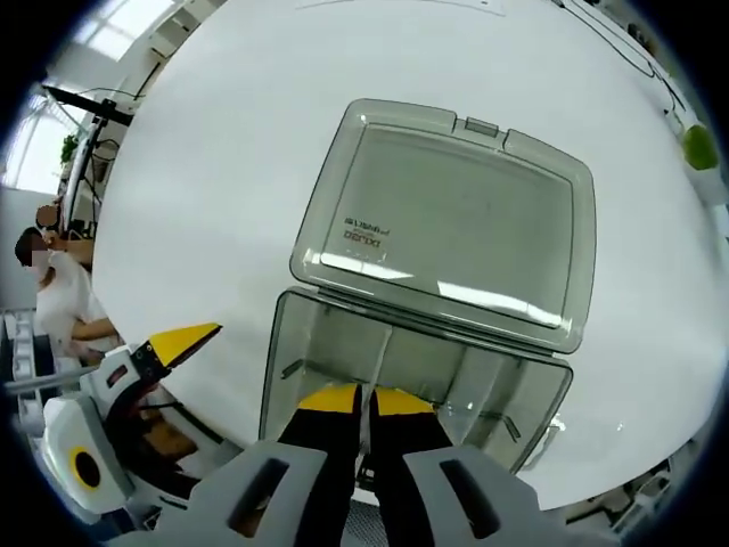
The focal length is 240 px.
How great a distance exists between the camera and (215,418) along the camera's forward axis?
0.185 m

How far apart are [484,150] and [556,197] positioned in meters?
0.051

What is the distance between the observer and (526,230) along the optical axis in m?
0.107

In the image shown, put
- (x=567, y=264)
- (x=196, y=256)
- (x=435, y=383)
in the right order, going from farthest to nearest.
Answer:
1. (x=196, y=256)
2. (x=435, y=383)
3. (x=567, y=264)

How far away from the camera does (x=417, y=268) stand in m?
0.116

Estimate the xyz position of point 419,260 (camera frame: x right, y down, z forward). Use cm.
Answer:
(2.7, -0.9, 11.7)

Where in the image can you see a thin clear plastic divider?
(370, 370)

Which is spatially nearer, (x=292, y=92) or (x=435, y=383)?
(x=435, y=383)

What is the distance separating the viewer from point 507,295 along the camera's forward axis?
107 mm

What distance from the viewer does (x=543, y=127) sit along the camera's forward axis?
0.121 metres

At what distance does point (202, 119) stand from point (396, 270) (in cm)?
29.1

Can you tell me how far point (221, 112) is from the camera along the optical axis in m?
0.183

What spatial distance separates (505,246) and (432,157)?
6.2 cm

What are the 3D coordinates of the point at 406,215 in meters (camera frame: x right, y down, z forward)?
(0.021, -0.032, 0.120)

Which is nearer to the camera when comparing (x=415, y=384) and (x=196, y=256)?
(x=415, y=384)

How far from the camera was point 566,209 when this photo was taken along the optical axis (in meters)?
0.100

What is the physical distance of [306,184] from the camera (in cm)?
15.9

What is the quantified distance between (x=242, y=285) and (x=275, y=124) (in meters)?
0.139
